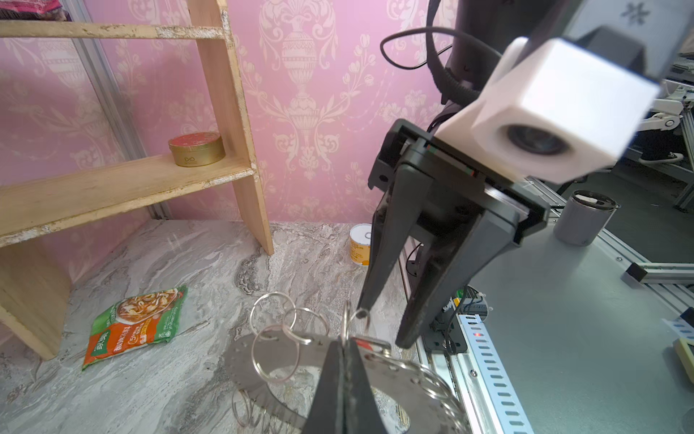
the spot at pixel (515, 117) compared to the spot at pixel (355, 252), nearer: the spot at pixel (515, 117)
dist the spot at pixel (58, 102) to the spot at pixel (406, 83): 75.6 cm
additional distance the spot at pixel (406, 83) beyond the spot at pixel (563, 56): 52.6 cm
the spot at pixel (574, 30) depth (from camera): 6.1 cm
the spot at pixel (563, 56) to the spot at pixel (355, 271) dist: 52.1 cm
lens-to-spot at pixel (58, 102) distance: 50.8 cm
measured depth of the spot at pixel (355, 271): 55.5 cm
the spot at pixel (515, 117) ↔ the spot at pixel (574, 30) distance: 2.1 cm
